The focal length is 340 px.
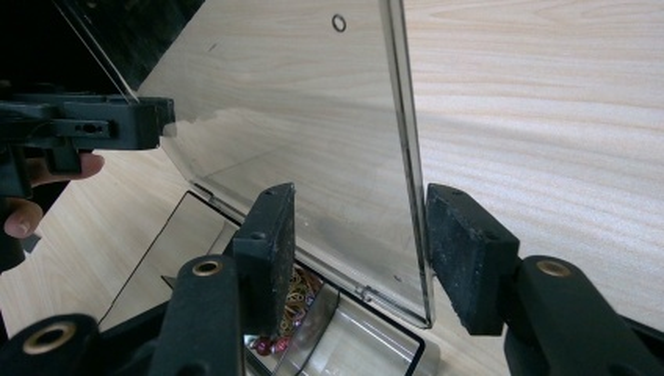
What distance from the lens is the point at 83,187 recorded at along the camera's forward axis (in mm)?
417

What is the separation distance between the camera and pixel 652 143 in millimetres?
157

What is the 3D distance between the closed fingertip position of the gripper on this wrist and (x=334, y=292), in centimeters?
9.0

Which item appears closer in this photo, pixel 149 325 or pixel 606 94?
pixel 149 325

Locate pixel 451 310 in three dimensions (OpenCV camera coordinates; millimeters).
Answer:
(59, 60, 165)

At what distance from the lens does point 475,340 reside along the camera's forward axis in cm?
15.5

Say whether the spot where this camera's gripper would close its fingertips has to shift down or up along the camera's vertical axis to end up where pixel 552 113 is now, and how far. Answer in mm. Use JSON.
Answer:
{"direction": "up", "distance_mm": 47}

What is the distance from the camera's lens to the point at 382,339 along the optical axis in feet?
0.570

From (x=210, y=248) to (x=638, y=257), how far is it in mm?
253

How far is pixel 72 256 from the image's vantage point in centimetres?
35.7

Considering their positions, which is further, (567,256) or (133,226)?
(133,226)

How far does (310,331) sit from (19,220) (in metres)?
0.176

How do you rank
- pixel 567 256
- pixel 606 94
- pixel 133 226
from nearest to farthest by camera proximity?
1. pixel 567 256
2. pixel 606 94
3. pixel 133 226

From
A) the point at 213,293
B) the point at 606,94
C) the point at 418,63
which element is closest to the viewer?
the point at 213,293

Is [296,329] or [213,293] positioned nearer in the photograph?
[213,293]

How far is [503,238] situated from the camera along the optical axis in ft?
0.228

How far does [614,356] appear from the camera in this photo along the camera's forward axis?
4.8 cm

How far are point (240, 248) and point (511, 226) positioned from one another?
147mm

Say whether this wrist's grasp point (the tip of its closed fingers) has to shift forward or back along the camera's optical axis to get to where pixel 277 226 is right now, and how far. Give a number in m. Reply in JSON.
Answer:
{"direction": "back", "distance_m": 0.035}

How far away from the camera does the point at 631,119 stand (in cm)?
16.5

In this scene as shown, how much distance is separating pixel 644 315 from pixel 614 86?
0.114m

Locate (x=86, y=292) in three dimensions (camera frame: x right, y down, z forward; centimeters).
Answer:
(-22.9, 9.8, 31.6)

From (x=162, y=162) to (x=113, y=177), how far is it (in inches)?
3.36

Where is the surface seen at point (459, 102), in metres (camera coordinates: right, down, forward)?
(0.081, -0.054, 0.216)

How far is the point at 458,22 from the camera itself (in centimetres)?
24.6

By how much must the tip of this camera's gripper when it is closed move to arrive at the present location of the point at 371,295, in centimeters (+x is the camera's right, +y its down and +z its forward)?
(0.9, 3.9, 3.3)
